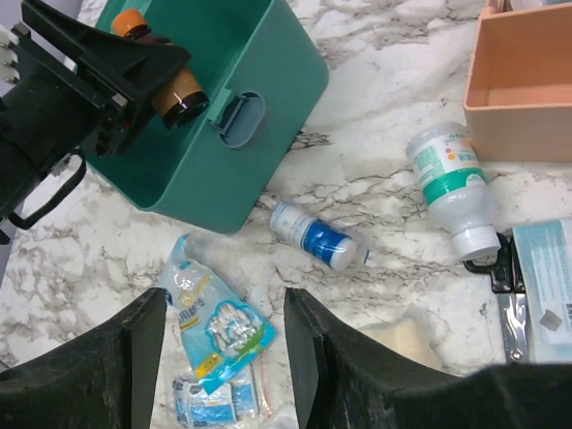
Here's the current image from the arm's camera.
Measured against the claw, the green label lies right.
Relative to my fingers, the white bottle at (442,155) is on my right.
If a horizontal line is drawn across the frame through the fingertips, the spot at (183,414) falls below it.
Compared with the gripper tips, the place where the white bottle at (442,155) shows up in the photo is higher.
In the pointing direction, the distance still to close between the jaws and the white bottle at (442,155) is 15.6 cm.
